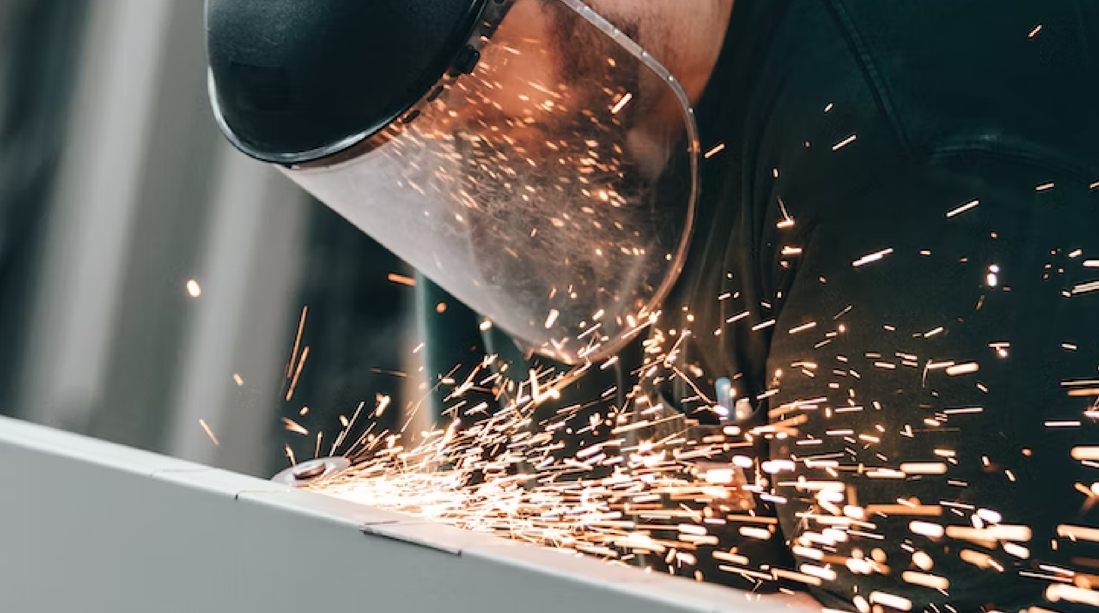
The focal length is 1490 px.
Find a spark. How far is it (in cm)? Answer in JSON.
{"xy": [297, 342], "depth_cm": 99.6}
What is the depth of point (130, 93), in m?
1.038
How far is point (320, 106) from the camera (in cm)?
61.9
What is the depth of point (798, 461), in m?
0.697
